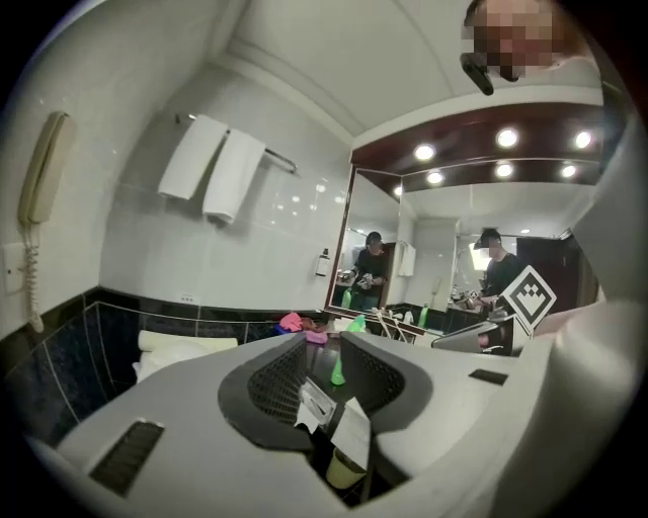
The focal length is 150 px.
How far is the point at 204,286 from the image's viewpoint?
53.6 centimetres

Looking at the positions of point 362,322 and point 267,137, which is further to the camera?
point 267,137

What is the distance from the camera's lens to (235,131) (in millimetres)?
489

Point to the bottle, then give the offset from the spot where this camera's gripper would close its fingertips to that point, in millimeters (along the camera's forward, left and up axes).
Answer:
(337,372), offset (320, -45, -344)

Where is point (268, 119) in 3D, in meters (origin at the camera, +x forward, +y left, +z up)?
(0.643, 0.287, 0.729)

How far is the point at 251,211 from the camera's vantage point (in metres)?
0.65

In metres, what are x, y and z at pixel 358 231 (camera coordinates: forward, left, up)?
(1.093, -0.272, 0.167)

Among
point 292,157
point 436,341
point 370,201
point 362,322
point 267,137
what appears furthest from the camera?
point 370,201

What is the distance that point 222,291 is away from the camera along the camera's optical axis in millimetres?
587

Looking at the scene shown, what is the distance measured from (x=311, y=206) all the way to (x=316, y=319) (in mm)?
693

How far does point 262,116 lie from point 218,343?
1.13 meters

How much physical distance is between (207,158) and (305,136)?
2.007 feet

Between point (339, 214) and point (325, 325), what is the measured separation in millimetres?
720

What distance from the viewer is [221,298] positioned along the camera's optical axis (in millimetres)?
583

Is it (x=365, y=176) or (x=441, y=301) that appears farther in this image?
(x=441, y=301)

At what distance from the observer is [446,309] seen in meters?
1.76

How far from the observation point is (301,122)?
0.77 metres

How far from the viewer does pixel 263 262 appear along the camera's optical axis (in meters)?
0.71
